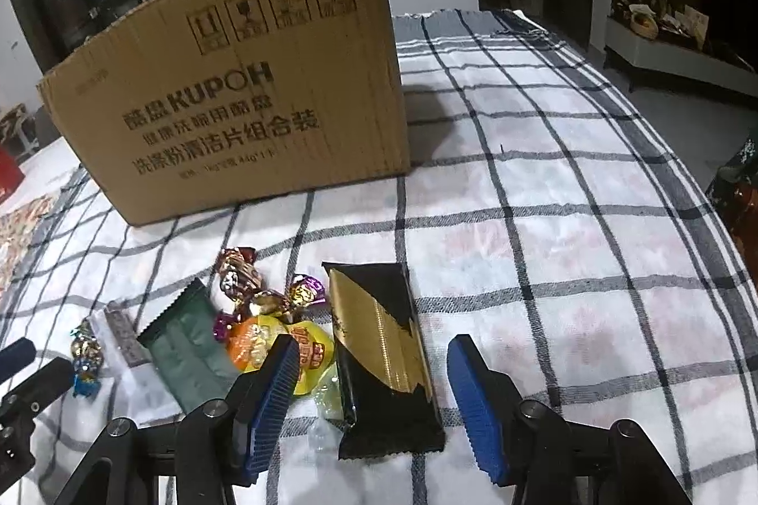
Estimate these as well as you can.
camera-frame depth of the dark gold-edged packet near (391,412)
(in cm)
12 cm
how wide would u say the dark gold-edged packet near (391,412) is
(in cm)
4 cm
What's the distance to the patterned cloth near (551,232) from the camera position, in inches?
7 in
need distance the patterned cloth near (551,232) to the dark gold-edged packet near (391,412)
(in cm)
13 cm
